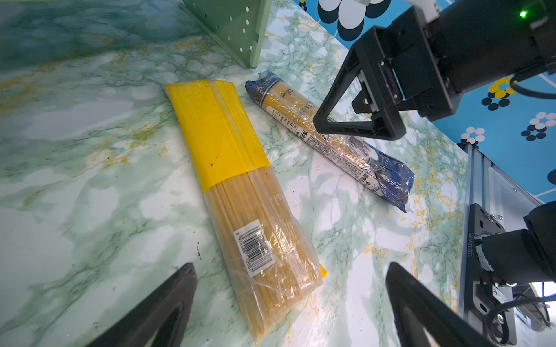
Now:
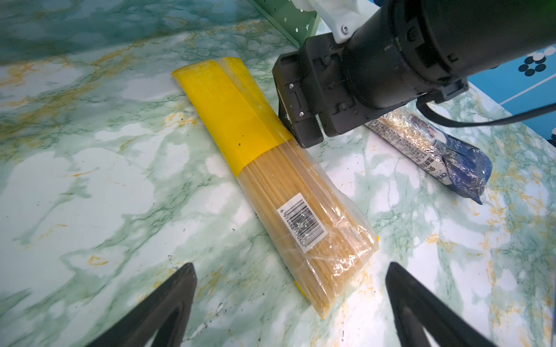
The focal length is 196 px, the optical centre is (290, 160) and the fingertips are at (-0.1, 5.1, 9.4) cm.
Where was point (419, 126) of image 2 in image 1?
[355, 146]
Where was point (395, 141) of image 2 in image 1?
[336, 160]
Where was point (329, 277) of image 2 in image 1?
[269, 305]
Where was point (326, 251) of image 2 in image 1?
[270, 279]
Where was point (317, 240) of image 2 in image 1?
[265, 266]
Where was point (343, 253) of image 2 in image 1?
[286, 284]
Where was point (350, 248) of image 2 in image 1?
[294, 280]
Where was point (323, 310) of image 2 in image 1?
[257, 336]
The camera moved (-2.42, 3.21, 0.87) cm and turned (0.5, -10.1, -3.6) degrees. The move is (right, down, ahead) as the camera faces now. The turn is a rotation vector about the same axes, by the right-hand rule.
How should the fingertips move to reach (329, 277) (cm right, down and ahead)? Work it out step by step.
Same point in image 1: (269, 305)
Lens distortion: small
Without the rotation = (269, 305) rotated by (-0.5, 10.1, 3.6) degrees = (294, 306)
Disparity in x = 294 - 329 = -35 px
Pixels from centre = 294 - 290 = 4 px
Depth = (focal length · move right - pixels from centre · move ahead) / disparity = (196 · (-2.42) - 4 · 0.87) / (-35) = (-474.32 - 3.48) / (-35) = -477.8 / (-35) = 13.7 cm
Right of the camera ≈ 2.8 cm
Down from the camera ≈ 7.8 cm
From the fingertips = (right, down, depth) - fingertips = (2.8, 7.8, 13.7) - (-0.1, 5.1, 9.4) = (2.9, 2.7, 4.3) cm
If I closed now, would that point be between the fingertips? no
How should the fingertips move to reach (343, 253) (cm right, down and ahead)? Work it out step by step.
Same point in image 1: (286, 284)
Lens distortion: small
Without the rotation = (286, 284) rotated by (-0.5, 10.1, 3.6) degrees = (313, 288)
Disparity in y = 288 - 253 = 35 px
Pixels from centre = 288 - 160 = 128 px
Depth = (focal length · move down - pixels from centre · move ahead) / disparity = (196 · 3.21 - 128 · 0.87) / 35 = (629.16 - 111.36) / 35 = 517.8 / 35 = 14.8 cm
Right of the camera ≈ 4.1 cm
Down from the camera ≈ 6.6 cm
From the fingertips = (right, down, depth) - fingertips = (4.1, 6.6, 14.8) - (-0.1, 5.1, 9.4) = (4.2, 1.5, 5.4) cm
If I closed now, would that point be between the fingertips? no
